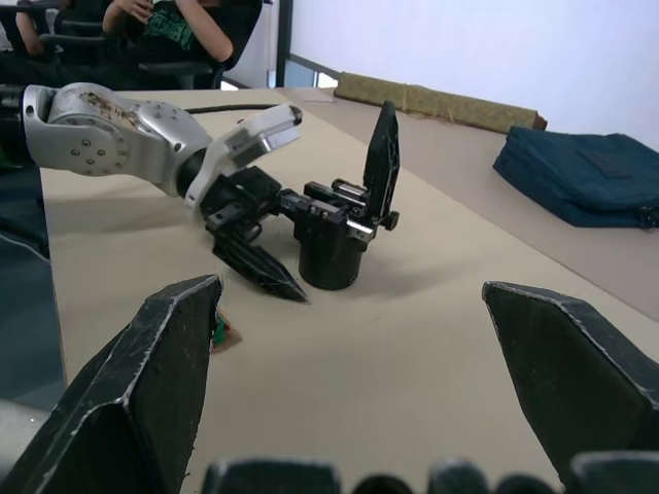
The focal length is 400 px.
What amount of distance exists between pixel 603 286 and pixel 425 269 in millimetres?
160

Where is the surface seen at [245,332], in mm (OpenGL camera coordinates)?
(-54, -54, -248)

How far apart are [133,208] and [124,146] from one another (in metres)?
0.072

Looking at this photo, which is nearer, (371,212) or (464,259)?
(371,212)

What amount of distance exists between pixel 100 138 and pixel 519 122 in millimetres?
687

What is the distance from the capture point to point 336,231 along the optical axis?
268 mm

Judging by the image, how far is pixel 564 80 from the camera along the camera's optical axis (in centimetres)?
81.5

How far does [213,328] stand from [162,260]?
0.221 metres

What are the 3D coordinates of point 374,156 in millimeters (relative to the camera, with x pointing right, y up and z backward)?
(26, 56, -258)

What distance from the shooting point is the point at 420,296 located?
1.001ft

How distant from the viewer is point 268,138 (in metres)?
0.286

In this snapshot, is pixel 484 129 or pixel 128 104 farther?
pixel 484 129

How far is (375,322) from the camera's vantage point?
0.274 meters

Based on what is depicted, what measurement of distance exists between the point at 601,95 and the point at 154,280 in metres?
0.861

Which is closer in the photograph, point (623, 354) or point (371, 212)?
point (623, 354)

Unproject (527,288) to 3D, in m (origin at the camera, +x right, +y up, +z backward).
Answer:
(0.043, -0.010, -0.089)

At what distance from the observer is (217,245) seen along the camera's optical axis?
0.961 ft

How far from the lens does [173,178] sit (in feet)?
1.040

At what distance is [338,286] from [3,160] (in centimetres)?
25.9

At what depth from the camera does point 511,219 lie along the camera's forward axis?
45.2cm

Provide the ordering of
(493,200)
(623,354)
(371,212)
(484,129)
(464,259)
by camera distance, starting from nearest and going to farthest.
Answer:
(623,354), (371,212), (464,259), (493,200), (484,129)

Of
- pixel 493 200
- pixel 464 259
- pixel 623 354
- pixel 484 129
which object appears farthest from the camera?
pixel 484 129

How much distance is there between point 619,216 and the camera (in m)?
0.465
